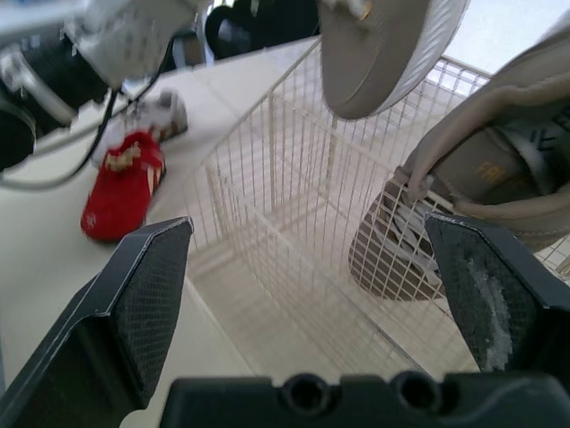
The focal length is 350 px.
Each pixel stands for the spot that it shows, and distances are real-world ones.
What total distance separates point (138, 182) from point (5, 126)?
161 mm

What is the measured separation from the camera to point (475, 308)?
7.7 centimetres

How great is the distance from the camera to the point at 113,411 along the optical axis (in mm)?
66

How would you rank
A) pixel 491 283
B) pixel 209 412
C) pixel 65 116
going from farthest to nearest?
pixel 65 116, pixel 491 283, pixel 209 412

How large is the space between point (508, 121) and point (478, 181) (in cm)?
3.2

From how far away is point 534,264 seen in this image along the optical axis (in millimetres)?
66

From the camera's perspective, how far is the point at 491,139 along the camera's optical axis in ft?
0.574

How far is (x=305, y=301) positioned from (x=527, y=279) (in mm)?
296

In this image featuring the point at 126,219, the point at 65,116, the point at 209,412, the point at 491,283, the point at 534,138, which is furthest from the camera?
the point at 126,219

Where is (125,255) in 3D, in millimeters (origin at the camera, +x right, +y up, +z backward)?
(-33, -8, -72)

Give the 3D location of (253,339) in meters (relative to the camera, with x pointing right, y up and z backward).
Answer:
(-0.028, -0.115, -0.320)

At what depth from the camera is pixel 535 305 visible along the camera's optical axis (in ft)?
0.193

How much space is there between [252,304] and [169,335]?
0.271 m

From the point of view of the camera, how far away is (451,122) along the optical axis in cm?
18.2

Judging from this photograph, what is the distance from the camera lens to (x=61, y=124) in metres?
0.291

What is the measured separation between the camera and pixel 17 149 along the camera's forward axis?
0.276m

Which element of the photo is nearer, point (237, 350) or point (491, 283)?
point (491, 283)

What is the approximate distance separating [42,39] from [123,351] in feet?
1.032

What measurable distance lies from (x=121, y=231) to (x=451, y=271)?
37.2cm

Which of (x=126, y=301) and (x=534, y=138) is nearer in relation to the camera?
(x=126, y=301)

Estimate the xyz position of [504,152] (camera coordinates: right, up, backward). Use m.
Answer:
(0.110, 0.031, -0.172)

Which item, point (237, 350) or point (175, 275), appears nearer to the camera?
point (175, 275)

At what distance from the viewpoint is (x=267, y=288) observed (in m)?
0.359
